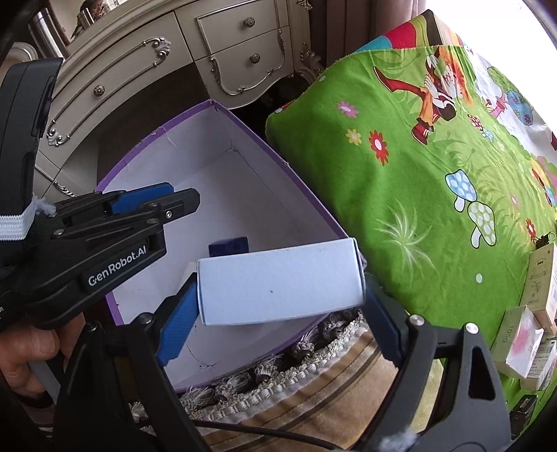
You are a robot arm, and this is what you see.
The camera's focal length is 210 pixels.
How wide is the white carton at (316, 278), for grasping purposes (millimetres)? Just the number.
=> 34
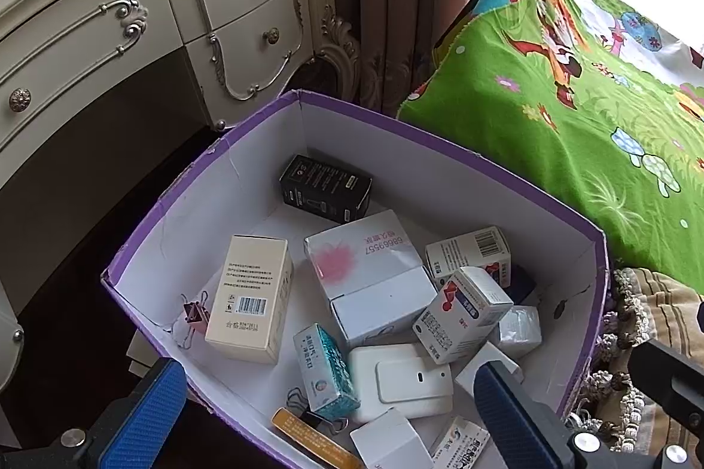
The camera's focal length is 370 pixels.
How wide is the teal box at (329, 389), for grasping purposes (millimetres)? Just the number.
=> 33
